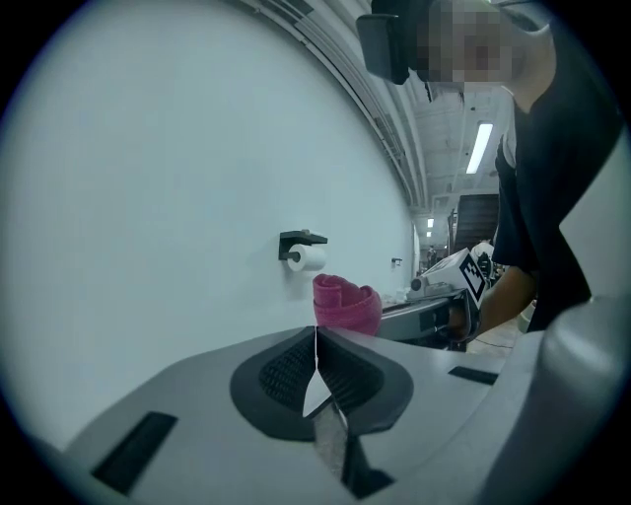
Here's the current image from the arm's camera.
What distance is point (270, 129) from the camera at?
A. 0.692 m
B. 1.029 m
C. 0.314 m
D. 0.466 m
D

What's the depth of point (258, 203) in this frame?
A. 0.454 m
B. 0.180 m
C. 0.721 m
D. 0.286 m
A

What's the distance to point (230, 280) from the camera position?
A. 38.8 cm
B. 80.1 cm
A

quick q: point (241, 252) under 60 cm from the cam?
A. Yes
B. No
A

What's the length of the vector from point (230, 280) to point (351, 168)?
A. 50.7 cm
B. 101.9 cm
B

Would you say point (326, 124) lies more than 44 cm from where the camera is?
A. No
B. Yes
B

